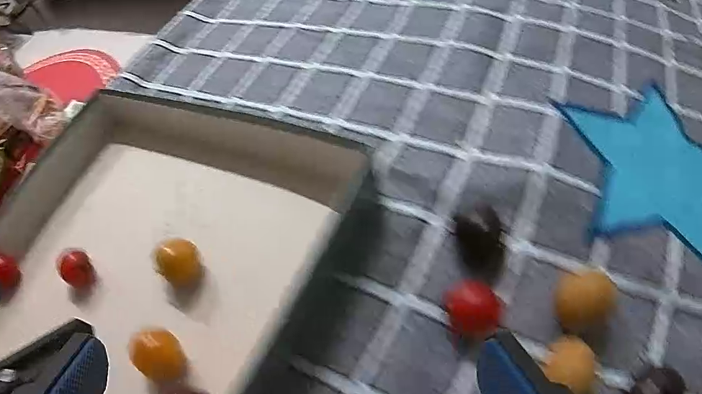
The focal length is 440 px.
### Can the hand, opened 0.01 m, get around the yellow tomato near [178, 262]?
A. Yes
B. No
B

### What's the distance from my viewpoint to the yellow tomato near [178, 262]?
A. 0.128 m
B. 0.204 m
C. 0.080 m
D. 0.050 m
B

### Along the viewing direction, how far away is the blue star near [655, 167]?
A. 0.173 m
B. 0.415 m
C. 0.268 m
A

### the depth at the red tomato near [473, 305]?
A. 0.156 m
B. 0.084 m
A

